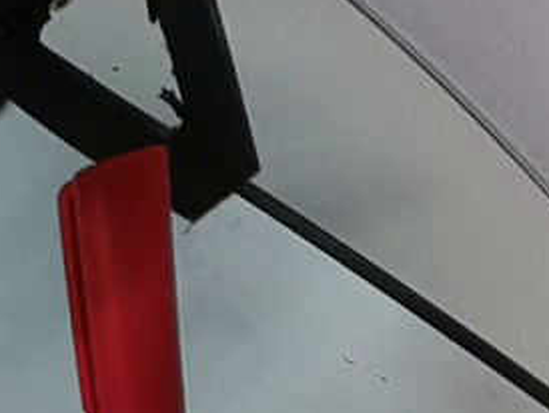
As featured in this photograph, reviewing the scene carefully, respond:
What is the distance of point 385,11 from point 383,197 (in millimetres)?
300

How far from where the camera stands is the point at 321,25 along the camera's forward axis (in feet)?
2.275

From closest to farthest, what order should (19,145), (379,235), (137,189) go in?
(137,189)
(19,145)
(379,235)

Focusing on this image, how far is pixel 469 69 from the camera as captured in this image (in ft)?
2.306

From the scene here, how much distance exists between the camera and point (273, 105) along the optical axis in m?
0.587

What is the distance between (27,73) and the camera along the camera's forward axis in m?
0.131

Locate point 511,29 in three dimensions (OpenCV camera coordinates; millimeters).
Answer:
(239, -175, 649)

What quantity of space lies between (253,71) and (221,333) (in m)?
0.396

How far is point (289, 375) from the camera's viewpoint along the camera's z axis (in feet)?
0.803

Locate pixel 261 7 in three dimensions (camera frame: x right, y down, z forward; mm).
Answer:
(-10, -202, 683)

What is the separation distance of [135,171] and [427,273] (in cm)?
46.3

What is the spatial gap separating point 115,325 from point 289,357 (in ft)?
0.565

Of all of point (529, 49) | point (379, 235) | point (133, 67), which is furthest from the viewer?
point (529, 49)

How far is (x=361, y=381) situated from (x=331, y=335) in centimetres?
2.0

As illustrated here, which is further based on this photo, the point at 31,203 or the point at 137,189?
the point at 31,203

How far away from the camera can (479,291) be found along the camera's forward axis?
20.60 inches

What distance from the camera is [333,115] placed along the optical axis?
604mm

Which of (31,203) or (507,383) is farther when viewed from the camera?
(31,203)

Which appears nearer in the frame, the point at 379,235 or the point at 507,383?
the point at 507,383

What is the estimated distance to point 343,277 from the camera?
23.5 centimetres

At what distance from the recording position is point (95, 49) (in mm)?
567

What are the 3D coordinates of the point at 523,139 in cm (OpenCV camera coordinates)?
(25.7, -7.0, 68.1)

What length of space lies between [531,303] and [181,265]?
376mm
